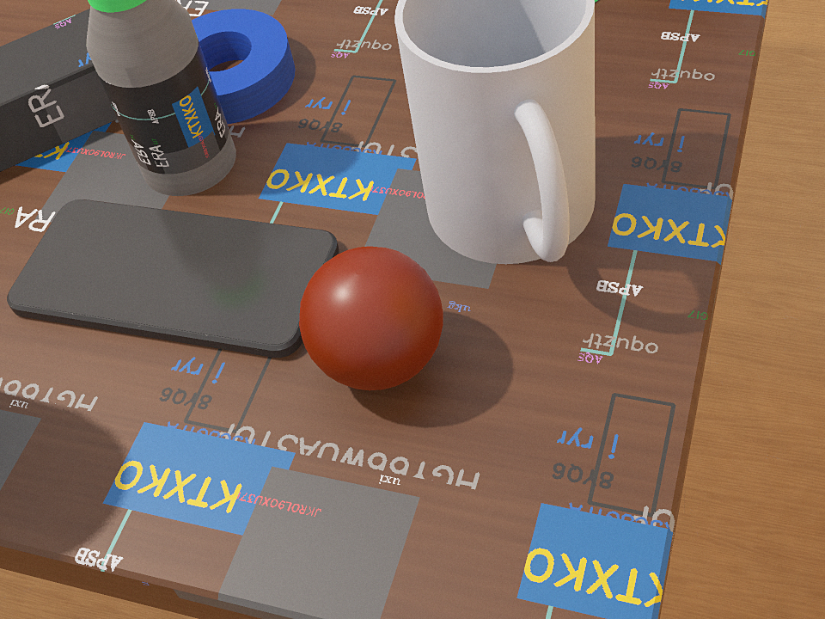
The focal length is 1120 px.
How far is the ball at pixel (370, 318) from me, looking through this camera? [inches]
16.4 inches

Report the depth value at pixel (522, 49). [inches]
19.2 inches

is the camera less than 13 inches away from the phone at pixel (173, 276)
Nope

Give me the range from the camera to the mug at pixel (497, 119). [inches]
16.7 inches

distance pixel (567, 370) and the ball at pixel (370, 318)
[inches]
3.5 inches

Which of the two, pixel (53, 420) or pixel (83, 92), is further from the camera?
Pixel (83, 92)

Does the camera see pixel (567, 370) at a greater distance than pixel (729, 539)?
Nope

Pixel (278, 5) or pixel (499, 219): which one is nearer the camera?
Pixel (499, 219)

